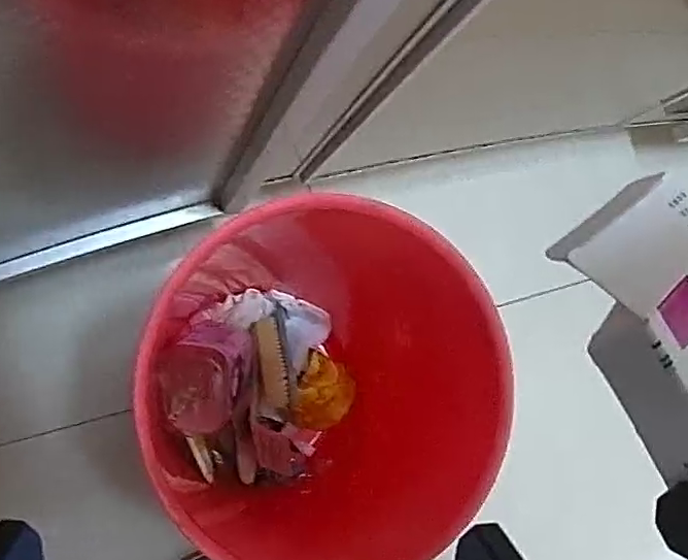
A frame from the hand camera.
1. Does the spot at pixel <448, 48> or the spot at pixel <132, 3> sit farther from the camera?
The spot at pixel <448, 48>
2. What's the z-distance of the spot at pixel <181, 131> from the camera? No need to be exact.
12 in
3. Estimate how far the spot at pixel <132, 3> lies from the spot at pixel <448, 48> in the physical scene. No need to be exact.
7 in
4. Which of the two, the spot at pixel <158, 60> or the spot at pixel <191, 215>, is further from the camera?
The spot at pixel <191, 215>
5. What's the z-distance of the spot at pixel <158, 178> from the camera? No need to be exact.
15 in
